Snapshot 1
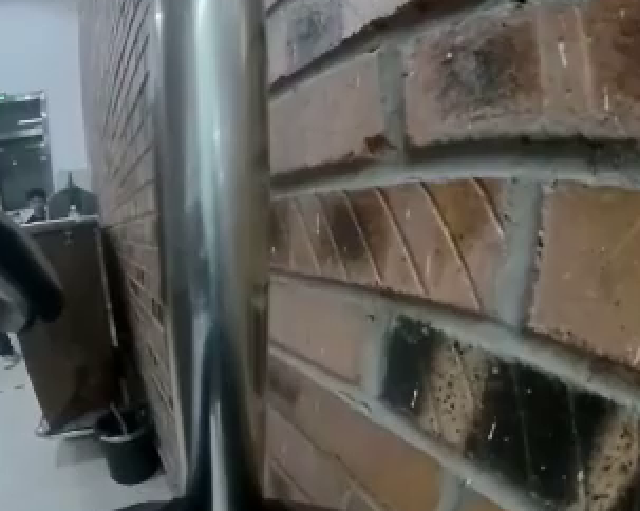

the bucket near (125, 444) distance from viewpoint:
89.7 cm
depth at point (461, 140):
12.6 cm
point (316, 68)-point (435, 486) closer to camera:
point (435, 486)
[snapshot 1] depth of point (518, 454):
10.4 cm
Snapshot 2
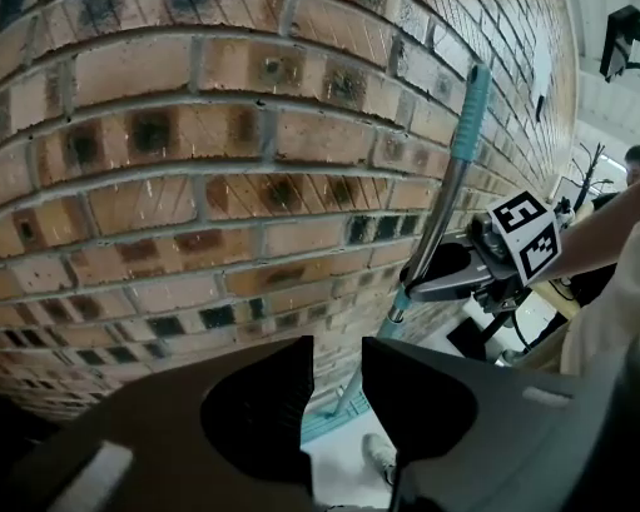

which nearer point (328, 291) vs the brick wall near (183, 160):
the brick wall near (183, 160)
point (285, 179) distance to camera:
19.1 cm
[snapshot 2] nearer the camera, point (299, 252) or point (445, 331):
point (299, 252)
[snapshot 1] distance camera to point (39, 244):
89.9 cm
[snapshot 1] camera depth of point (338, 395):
18.6 cm
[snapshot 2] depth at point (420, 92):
17.9 cm
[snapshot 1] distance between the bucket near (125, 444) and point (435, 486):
124.3 cm
